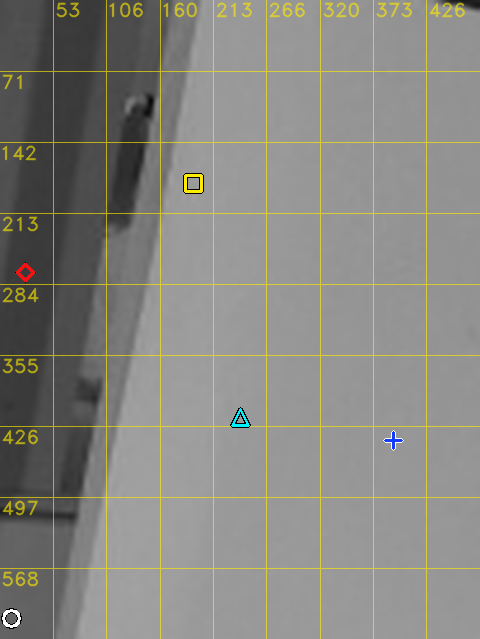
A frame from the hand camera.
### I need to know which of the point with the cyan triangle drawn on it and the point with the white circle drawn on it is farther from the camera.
point with the white circle drawn on it

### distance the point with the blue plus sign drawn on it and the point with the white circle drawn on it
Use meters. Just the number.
1.43

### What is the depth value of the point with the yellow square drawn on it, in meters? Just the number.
0.41

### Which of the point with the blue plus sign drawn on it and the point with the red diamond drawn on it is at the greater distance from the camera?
point with the red diamond drawn on it

